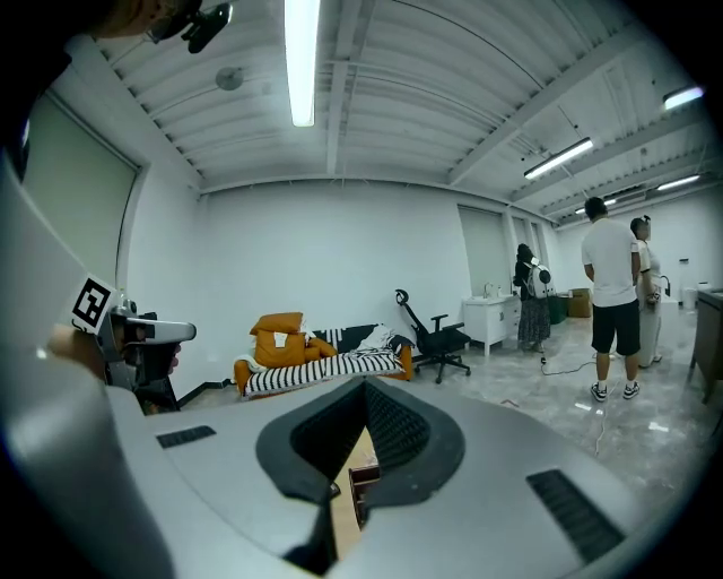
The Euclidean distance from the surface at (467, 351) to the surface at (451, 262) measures 55.5in.
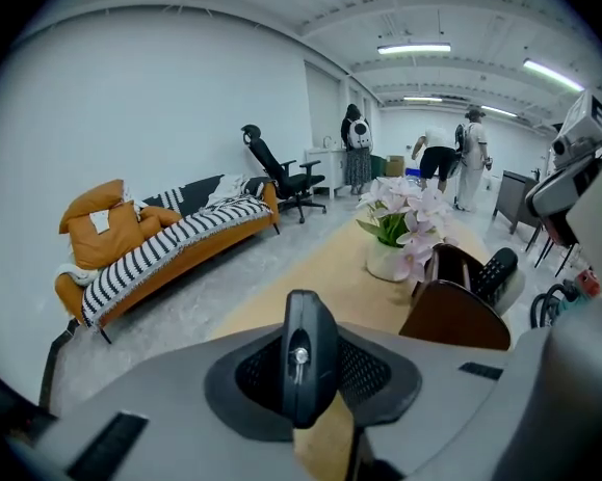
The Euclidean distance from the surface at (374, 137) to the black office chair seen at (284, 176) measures 176.3in.
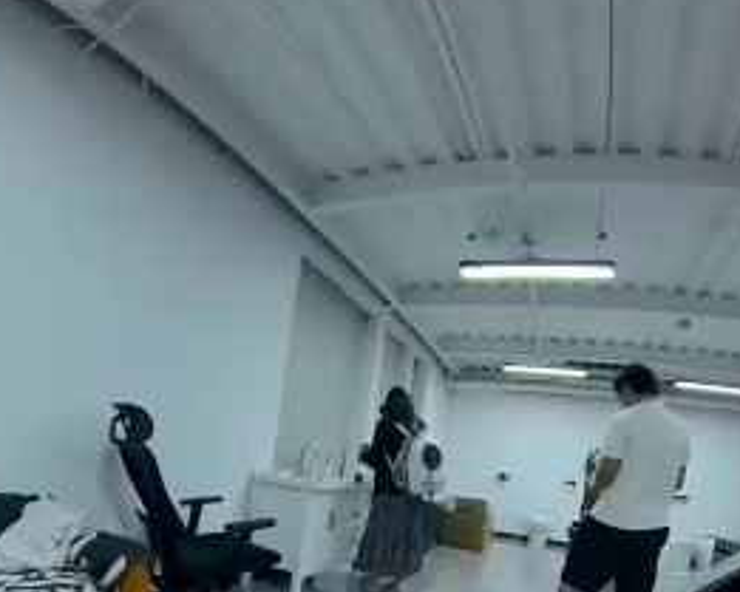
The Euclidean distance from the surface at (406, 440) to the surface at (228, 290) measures 58.8in.
